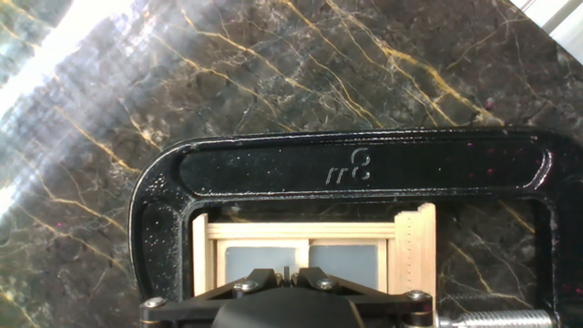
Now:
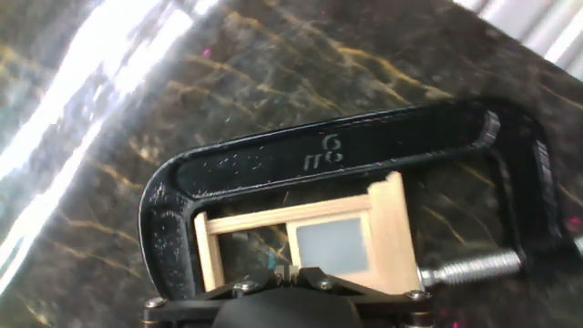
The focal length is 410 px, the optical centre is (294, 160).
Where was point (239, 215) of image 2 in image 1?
[244, 223]
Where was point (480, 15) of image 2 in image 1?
[551, 35]
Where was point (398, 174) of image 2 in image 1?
[432, 206]
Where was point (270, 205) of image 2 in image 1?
[280, 217]
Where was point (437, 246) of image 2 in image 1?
[459, 290]
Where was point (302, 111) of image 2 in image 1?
[332, 115]
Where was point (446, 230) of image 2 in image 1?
[472, 272]
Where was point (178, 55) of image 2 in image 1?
[197, 28]
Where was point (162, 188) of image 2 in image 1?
[162, 178]
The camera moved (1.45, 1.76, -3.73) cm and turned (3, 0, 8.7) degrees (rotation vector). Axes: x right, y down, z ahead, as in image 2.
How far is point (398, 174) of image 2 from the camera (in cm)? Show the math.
In image 1: (432, 206)
Lens distortion: small
Without the rotation = (432, 206) rotated by (-3, 0, -8.7) degrees = (440, 206)
Disparity in x = 440 - 398 = 42 px
Pixels from centre = 440 - 294 = 146 px
Depth = (focal length * move right - pixels from centre * move ahead) / disparity = (410 * 1.45 - 146 * (-3.73)) / 42 = (594.5 - (-544.58)) / 42 = 1139.08 / 42 = 27.1 cm
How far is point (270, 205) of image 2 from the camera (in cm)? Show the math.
In image 1: (280, 217)
Lens distortion: small
Without the rotation = (280, 217) rotated by (-3, 0, -8.7) degrees = (290, 240)
Disparity in y = 240 - 205 = 35 px
Pixels from centre = 240 - 160 = 80 px
Depth = (focal length * move down - pixels from centre * move ahead) / disparity = (410 * 1.76 - 80 * (-3.73)) / 35 = (721.6 - (-298.4)) / 35 = 1020 / 35 = 29.1 cm
